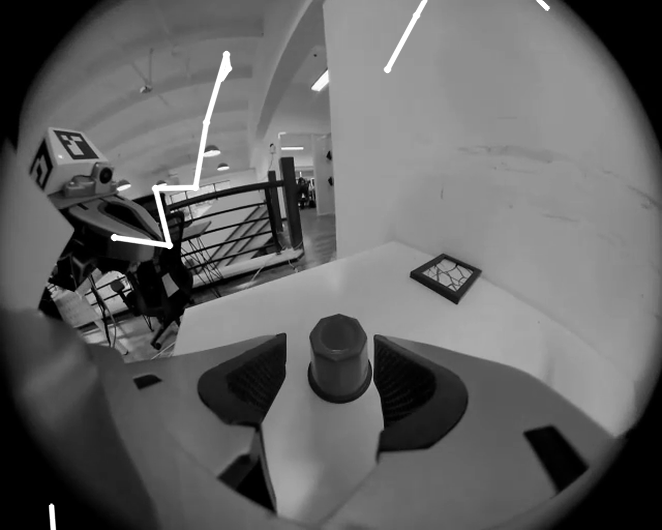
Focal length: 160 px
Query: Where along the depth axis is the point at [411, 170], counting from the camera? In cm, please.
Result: 37.6 cm
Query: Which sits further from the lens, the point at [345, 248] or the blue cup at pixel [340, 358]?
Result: the point at [345, 248]
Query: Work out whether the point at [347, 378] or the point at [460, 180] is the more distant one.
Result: the point at [460, 180]
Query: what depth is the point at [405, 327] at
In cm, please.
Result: 21.1 cm
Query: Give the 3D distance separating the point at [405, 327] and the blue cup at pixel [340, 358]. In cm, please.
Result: 14.7 cm
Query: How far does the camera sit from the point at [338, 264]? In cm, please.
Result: 39.1 cm
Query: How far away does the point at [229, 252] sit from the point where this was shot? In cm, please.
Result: 201.6 cm
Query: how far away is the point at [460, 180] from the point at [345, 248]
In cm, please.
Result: 59.5 cm
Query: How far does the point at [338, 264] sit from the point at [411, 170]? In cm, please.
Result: 33.9 cm
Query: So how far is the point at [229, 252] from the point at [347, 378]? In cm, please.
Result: 241.5 cm
